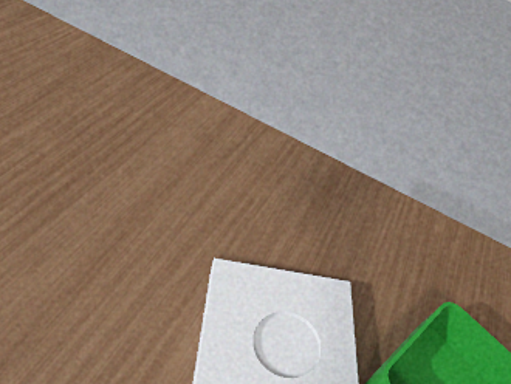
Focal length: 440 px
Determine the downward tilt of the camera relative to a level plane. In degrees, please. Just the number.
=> 45
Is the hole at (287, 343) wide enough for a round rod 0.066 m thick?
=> no
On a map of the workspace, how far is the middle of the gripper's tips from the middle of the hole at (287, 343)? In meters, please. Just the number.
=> 0.049
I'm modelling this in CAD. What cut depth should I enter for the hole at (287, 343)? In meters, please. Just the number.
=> 0.003
